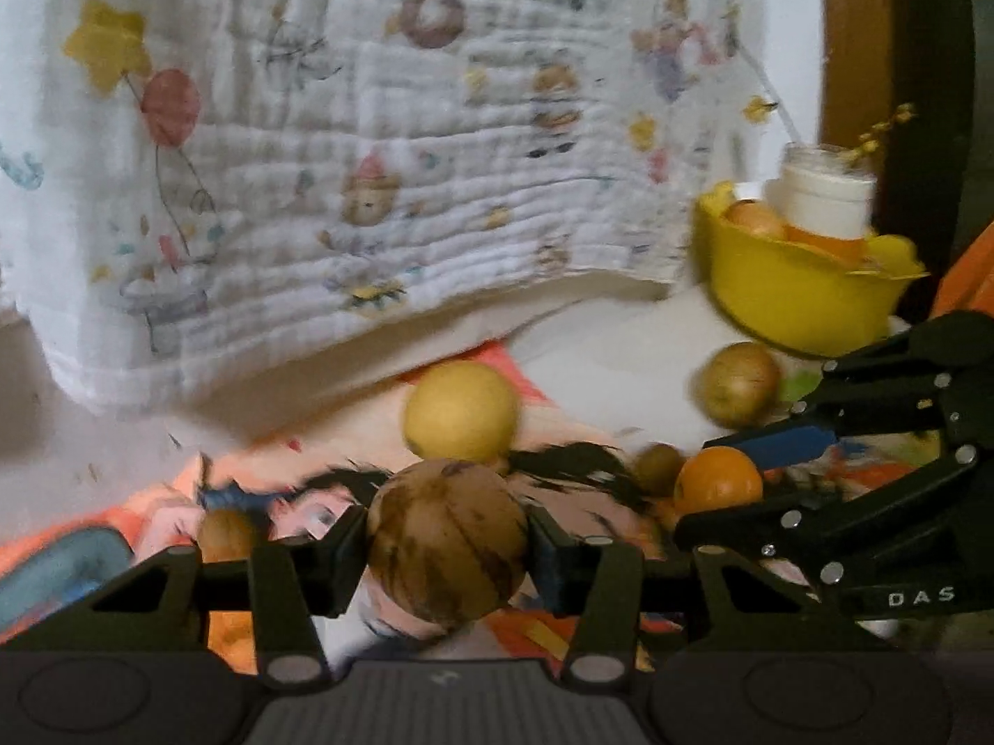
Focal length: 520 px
<question>In the frame, is the brown striped round fruit at pixel (446,525) to the right or to the left of the yellow bowl at pixel (787,292)? Answer in JSON.</question>
<answer>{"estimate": "left"}</answer>
<question>In the picture, would the yellow bowl at pixel (787,292) be moved right or left to get to the yellow lemon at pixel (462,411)? Answer in JSON.</question>
<answer>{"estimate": "left"}</answer>
<question>When the yellow lemon is the comparison point, does the brown striped round fruit at pixel (446,525) sit farther from the camera or closer to it? Answer in JSON.</question>
<answer>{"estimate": "closer"}</answer>
<question>In terms of width, is the brown striped round fruit at pixel (446,525) larger than 5.5 centimetres? Answer in JSON.</question>
<answer>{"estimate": false}</answer>
<question>To head to the brown striped round fruit at pixel (446,525), should the yellow lemon move down or up in the image? Answer in JSON.</question>
<answer>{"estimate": "down"}</answer>
